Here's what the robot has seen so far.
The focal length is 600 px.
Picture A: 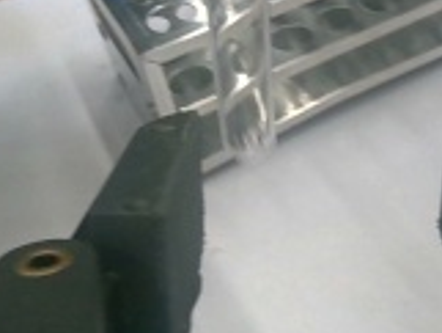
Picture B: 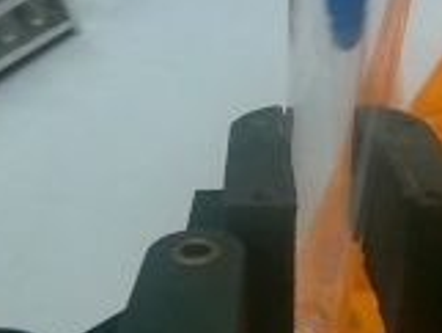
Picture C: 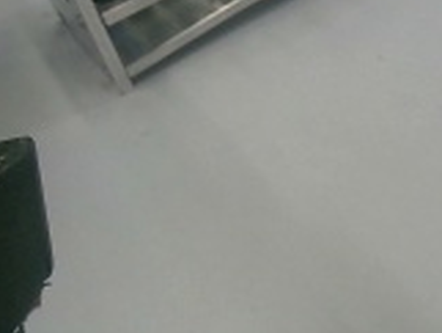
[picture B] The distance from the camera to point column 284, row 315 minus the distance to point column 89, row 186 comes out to -20.9 cm.
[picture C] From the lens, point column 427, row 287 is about 18.7 cm away.
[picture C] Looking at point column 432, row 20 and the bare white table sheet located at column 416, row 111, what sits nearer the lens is the bare white table sheet located at column 416, row 111.
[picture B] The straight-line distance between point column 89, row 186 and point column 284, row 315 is 22.1 cm.
